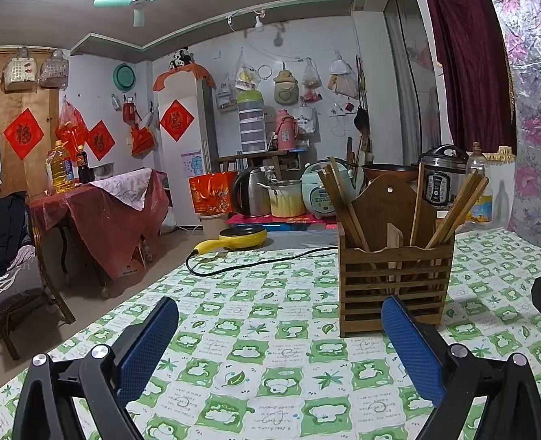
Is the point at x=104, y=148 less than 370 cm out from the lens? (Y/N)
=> Y.
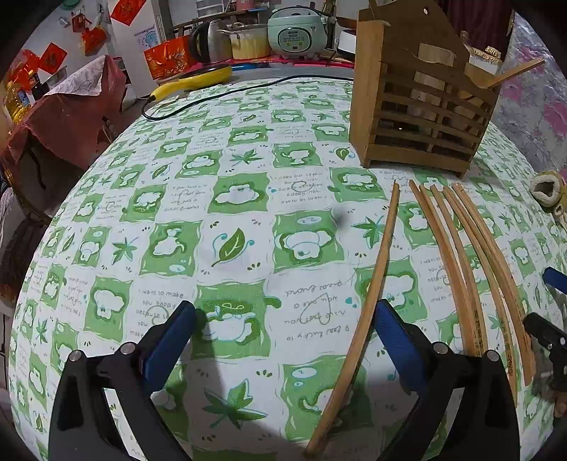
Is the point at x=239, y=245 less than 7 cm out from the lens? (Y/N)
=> N.
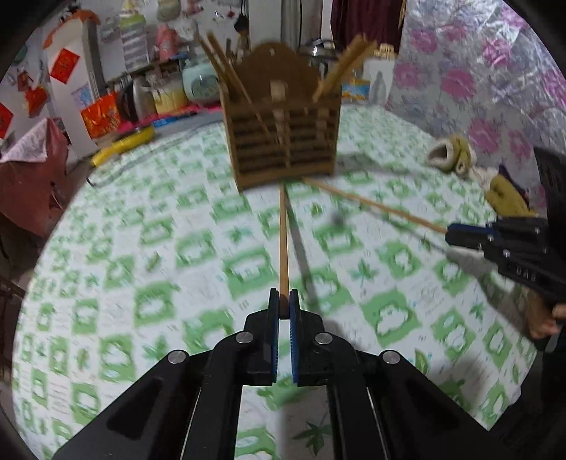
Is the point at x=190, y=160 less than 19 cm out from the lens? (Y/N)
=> N.
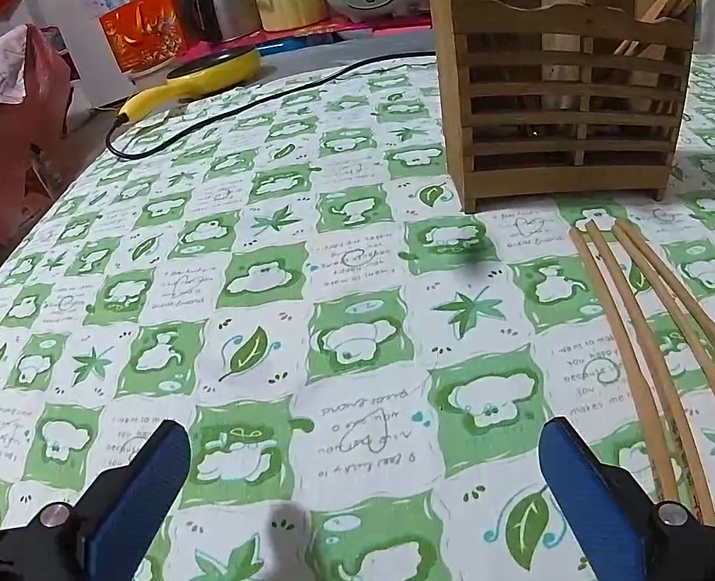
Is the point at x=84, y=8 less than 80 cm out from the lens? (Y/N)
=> N.
